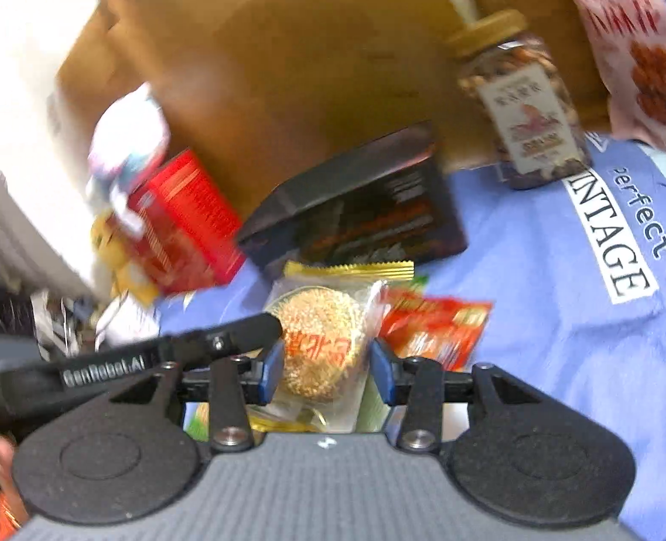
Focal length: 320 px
[INFO] greater camera distance (the surface at 176,35, the surface at 228,504): the surface at 176,35
[INFO] greater camera distance (the surface at 344,399, the surface at 164,411): the surface at 344,399
[INFO] greater camera distance (the surface at 576,156, the surface at 216,405): the surface at 576,156
[INFO] camera depth of the surface at 372,1: 9.5 inches
[INFO] straight-line distance the surface at 228,504 to the surface at 176,35: 18.9 inches
[INFO] line length the surface at 216,405 to the surface at 372,1: 14.3 inches
[INFO] point-to-point distance the surface at 576,156–the surface at 164,411: 12.6 inches
